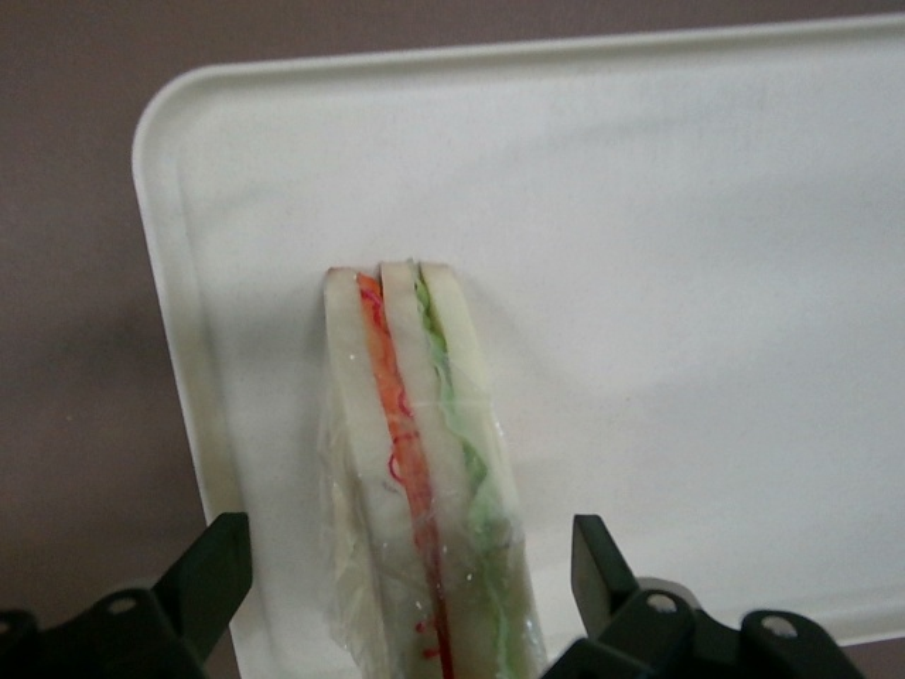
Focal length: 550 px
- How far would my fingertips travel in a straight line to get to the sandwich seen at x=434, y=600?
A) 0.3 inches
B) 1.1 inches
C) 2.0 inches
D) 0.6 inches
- B)
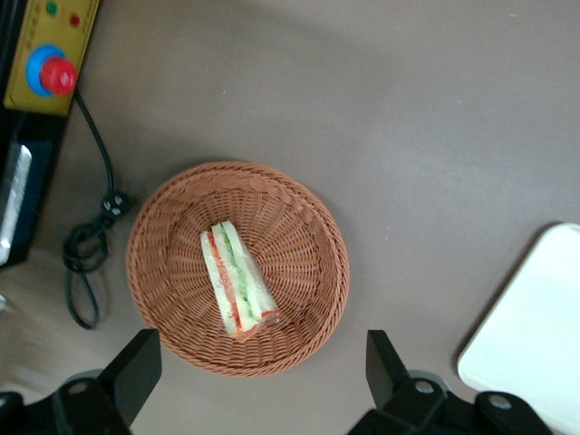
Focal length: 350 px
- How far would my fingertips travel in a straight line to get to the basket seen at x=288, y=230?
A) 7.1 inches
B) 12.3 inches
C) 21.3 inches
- B)
